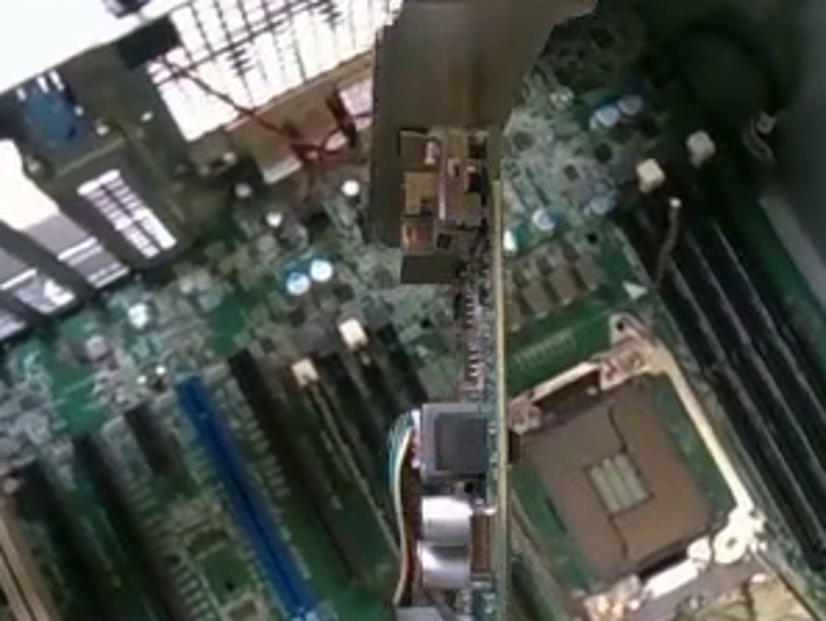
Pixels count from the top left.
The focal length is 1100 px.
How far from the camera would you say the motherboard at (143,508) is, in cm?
38.5 centimetres
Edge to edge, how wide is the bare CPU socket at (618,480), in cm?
4.7 centimetres
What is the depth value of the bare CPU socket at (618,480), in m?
0.376 metres
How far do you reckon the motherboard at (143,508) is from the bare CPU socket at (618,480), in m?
0.166 metres
